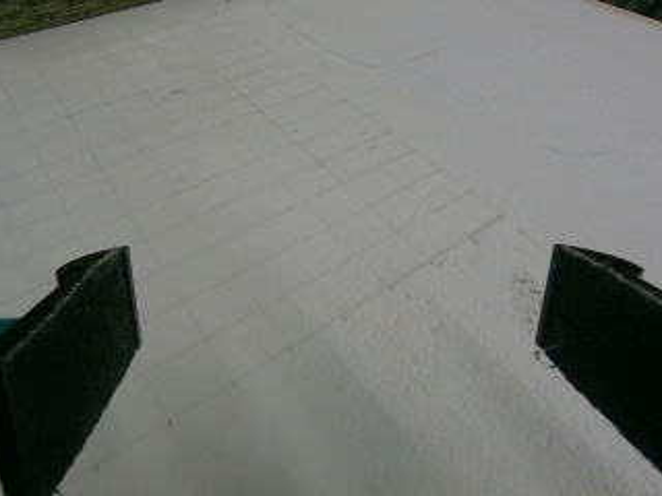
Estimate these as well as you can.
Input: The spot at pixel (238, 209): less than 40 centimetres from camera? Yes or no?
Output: yes
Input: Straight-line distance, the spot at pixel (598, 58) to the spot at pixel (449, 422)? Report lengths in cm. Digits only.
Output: 29.4
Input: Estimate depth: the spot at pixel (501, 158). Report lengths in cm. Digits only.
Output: 24.2
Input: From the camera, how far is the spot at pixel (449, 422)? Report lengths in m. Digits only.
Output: 0.147
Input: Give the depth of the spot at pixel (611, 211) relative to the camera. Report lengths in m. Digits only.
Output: 0.219
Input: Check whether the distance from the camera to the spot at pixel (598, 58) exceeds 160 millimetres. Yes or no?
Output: yes
